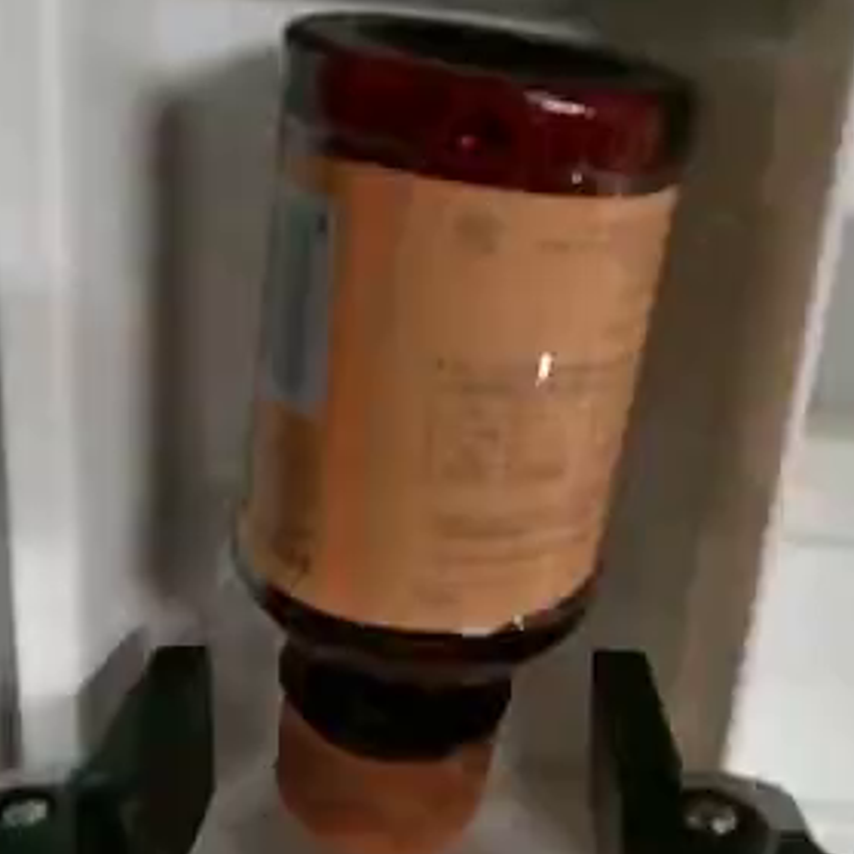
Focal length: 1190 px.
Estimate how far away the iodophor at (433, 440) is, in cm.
12.8
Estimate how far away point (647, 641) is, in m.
0.171
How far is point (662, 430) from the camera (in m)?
0.162
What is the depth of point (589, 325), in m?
0.118
